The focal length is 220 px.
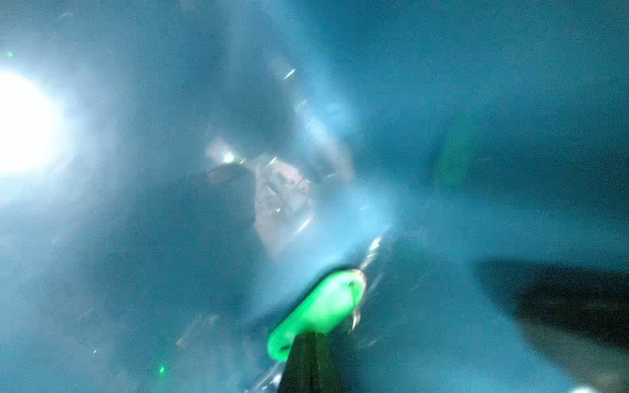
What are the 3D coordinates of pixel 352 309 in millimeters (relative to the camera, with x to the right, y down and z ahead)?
(18, 42, 95)

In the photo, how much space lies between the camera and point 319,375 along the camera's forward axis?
72 millimetres

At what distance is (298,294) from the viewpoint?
0.10 m

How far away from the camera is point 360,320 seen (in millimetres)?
93

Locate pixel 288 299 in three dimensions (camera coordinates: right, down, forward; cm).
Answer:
(-1.0, 3.9, 9.7)

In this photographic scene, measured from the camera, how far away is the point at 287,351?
9.6cm

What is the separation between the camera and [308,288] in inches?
3.82

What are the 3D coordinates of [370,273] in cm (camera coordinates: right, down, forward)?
(2.5, 2.7, 9.5)

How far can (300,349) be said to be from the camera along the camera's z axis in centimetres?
8.4

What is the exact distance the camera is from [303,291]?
97 millimetres

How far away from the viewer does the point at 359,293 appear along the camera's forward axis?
0.312 feet

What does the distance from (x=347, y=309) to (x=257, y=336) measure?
4.1 cm

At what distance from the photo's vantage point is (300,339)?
0.09 m
